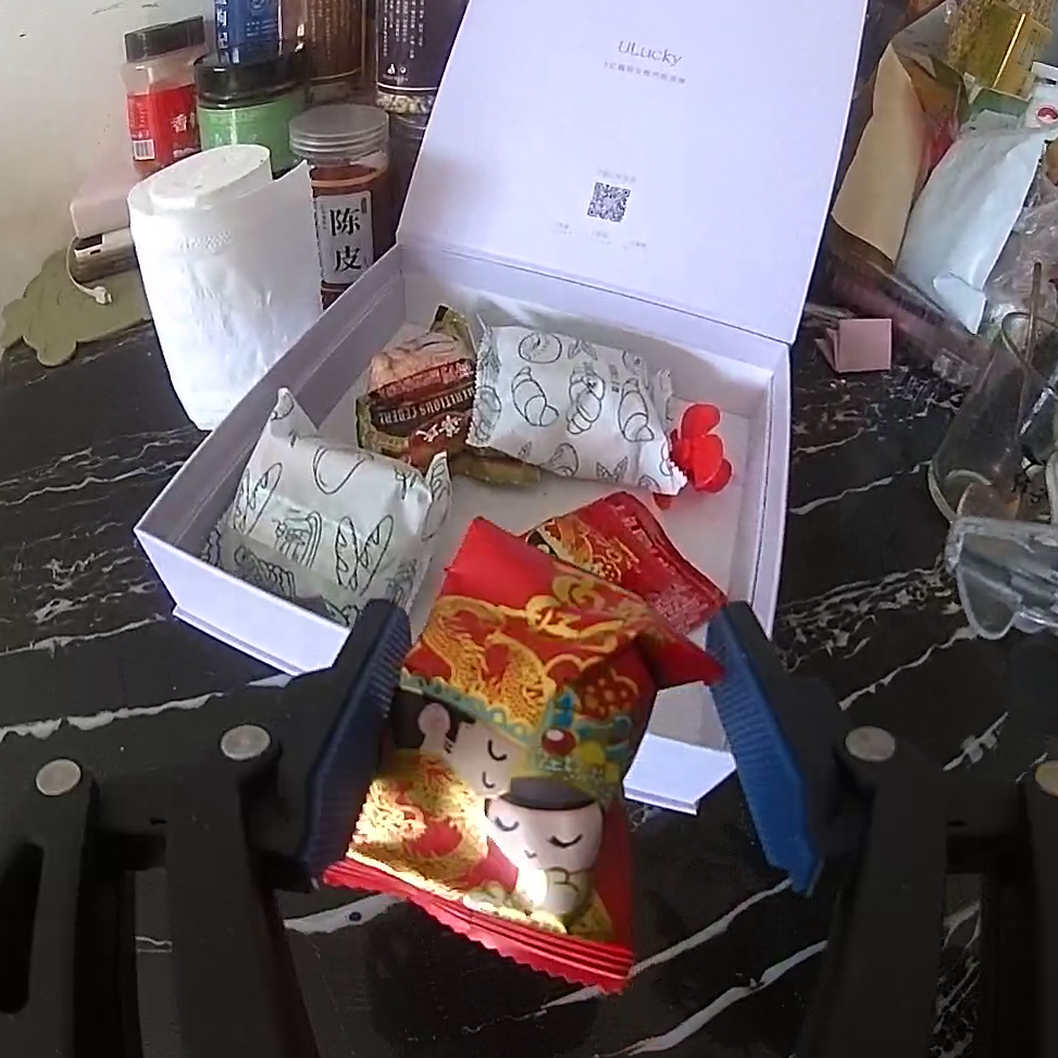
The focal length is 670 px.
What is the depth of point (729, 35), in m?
0.31
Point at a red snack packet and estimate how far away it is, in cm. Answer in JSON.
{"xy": [535, 671], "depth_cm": 9.5}
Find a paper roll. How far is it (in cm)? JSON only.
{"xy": [221, 235], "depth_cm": 24.6}
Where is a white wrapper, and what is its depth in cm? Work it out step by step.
Position in the image: (571, 407)
Edge pixels: (476, 390), (669, 424)
Size in pixels = √((669 − 476)² + (424 − 390)²) = 196 px
True size ≈ 8.7 cm
Distance from the camera = focal length × true size ÷ size in pixels = 670 × 8.7 ÷ 196 = 29.7 cm
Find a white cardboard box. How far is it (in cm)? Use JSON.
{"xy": [662, 28], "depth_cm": 31.5}
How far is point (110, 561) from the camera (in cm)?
25.5
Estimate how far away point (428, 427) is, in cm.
29.7
